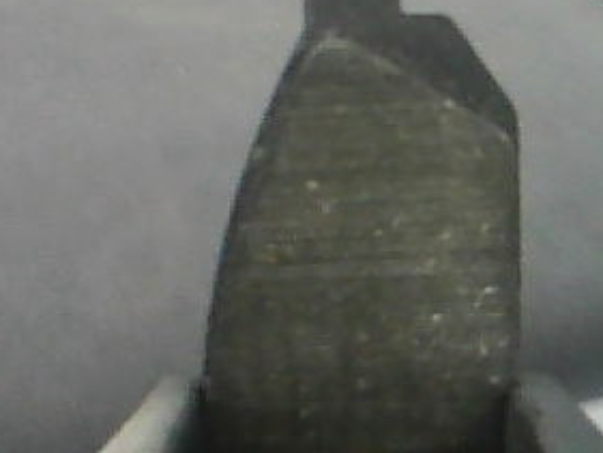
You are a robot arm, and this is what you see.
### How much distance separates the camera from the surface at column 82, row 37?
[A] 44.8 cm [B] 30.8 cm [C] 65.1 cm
C

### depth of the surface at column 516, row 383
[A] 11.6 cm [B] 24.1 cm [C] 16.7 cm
A

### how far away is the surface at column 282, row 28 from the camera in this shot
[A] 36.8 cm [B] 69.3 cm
B

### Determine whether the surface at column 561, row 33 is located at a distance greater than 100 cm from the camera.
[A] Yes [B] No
B

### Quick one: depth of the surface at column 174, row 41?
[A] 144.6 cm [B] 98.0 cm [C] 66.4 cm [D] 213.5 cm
C

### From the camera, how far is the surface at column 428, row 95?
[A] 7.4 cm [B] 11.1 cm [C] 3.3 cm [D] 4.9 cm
B

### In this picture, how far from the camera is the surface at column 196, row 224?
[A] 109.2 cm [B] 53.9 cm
B

